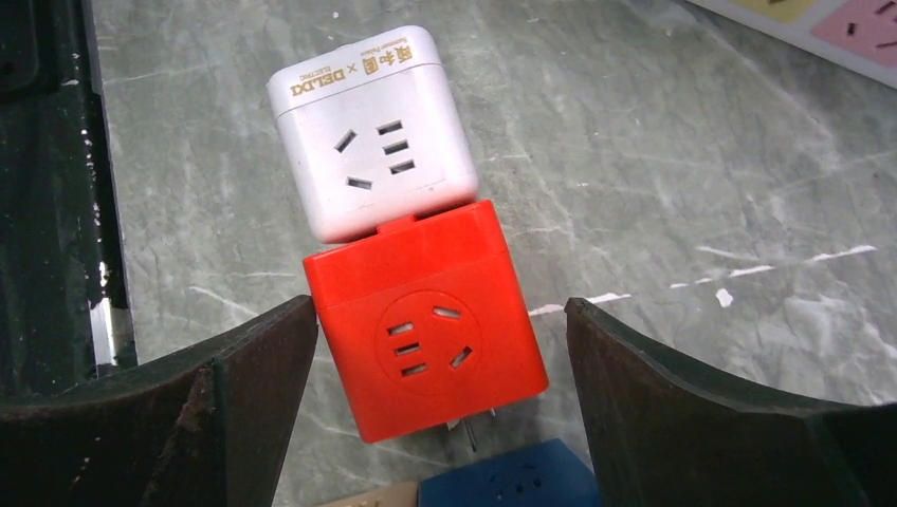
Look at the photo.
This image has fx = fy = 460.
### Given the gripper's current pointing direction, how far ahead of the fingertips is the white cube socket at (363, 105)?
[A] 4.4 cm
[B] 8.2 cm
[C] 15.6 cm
A

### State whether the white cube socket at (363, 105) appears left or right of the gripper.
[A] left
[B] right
A

